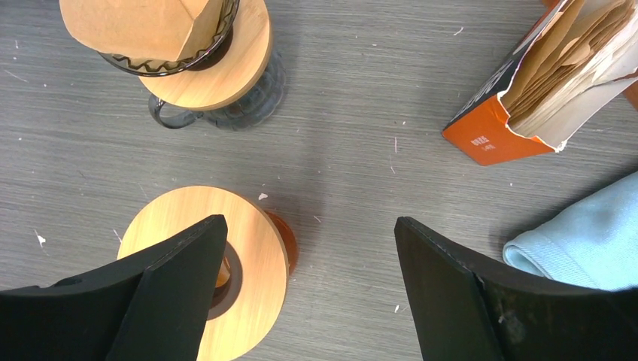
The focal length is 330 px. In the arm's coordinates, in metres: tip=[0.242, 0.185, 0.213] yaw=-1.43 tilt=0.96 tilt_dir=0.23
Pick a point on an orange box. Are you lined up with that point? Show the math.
Orange box: pixel (479, 131)
Where the gripper would land, going straight down: (337, 217)
Gap right in the picture ≈ 0.120 m
Gap up in the picture ≈ 0.069 m
Picture right, in the arm's axes = (cos(yaw), sin(yaw)) = (cos(-1.43), sin(-1.43)) = (0.140, -0.990)
Picture up, in the arm's axes = (-sin(yaw), cos(yaw)) = (0.990, 0.140)
Move = gap right * picture right + gap up * picture up = 0.120 * (0.140, -0.990) + 0.069 * (0.990, 0.140) = (0.085, -0.109) m
New position = tip + move = (0.242, 0.185) + (0.085, -0.109) = (0.327, 0.076) m
Distance to move = sqrt(0.085^2 + (-0.109)^2) = 0.138 m
Lined up (within 0.02 m)? 0.138 >= 0.02, so no
